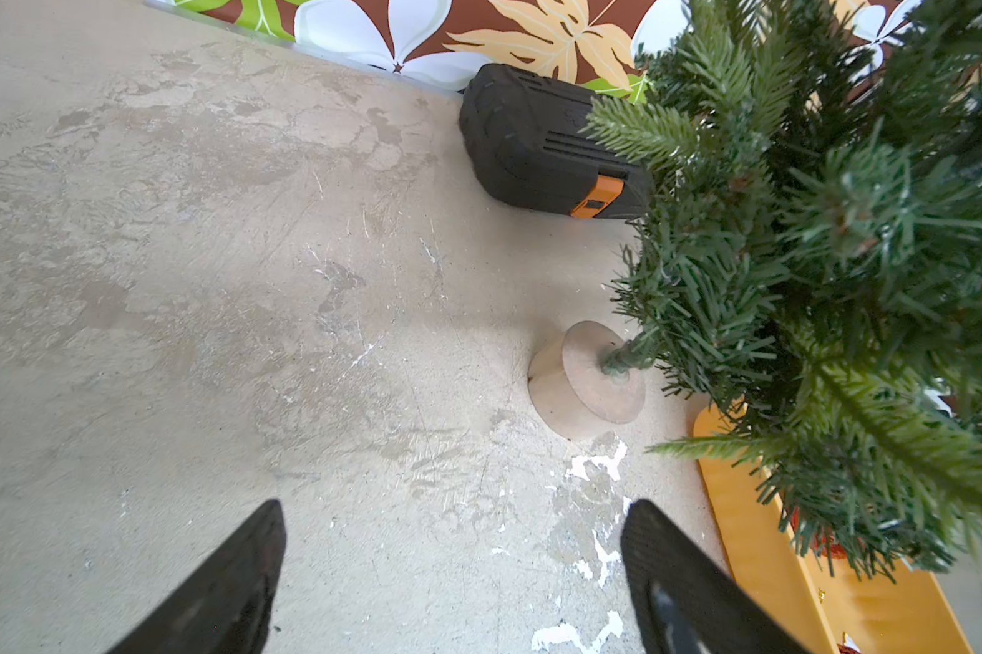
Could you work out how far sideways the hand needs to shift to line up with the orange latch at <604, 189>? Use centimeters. 15.2 centimeters right
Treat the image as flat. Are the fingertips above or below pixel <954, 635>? Above
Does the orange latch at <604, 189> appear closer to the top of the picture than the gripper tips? Yes
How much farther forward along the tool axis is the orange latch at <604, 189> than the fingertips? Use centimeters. About 36.8 centimeters
